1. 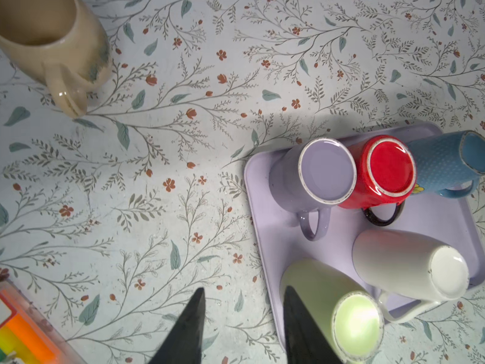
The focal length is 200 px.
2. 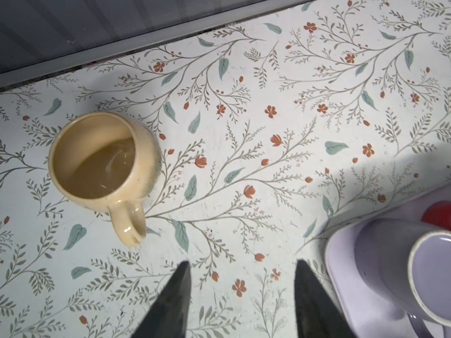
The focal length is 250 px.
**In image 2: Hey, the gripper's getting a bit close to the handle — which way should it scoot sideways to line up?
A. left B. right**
A. left

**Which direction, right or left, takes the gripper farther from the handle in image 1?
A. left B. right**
B. right

